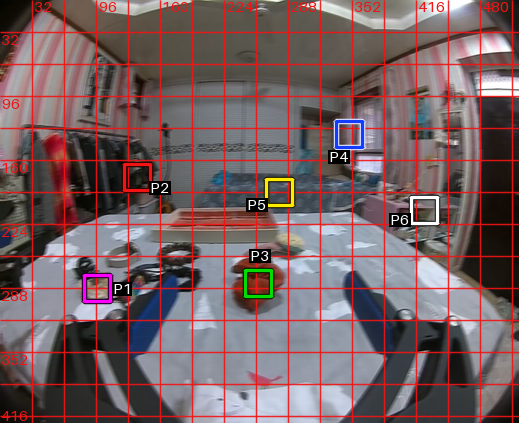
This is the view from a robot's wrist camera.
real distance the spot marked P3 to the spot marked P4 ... 3.76 meters.
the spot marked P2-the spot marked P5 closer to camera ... The spot marked P5.
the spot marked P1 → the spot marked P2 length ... 2.40 meters.
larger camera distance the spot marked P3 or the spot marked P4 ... The spot marked P4.
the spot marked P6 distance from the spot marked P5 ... 1.65 meters.
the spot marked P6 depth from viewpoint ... 1.65 meters.
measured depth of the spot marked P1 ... 0.23 meters.
